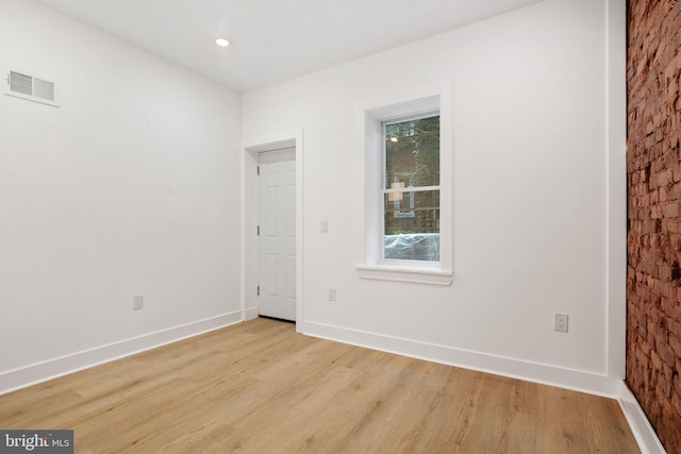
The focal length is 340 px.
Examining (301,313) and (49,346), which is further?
(301,313)

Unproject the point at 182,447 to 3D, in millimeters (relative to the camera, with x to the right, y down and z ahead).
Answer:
(-781, 1089, 1665)

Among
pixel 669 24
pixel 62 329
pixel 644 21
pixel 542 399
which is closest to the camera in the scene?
pixel 669 24

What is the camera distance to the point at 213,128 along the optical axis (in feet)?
12.1

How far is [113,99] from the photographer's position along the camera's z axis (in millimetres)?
2828

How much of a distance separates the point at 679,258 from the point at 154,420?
2649mm

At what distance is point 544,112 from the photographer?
238 centimetres

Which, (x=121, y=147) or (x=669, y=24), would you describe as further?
(x=121, y=147)

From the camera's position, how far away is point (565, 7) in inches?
91.0

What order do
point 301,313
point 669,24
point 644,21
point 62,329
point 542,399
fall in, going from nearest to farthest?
1. point 669,24
2. point 644,21
3. point 542,399
4. point 62,329
5. point 301,313

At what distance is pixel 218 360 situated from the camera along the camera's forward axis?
9.04 ft

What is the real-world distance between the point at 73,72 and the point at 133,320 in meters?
2.05

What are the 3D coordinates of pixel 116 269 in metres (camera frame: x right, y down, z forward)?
(-1.89, 0.36, 2.84)

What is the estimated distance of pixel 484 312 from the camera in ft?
8.42

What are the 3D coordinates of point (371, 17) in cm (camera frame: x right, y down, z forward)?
(24, -160, 258)

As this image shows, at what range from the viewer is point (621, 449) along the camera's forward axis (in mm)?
1642

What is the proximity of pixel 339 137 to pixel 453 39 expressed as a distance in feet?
4.12

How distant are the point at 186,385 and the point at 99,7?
2.79 meters

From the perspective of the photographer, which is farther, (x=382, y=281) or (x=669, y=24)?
(x=382, y=281)

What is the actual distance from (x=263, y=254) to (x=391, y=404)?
2.52 meters

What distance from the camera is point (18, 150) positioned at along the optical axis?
230 centimetres

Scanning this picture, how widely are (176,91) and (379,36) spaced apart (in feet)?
6.64

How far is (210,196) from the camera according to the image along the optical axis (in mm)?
3643
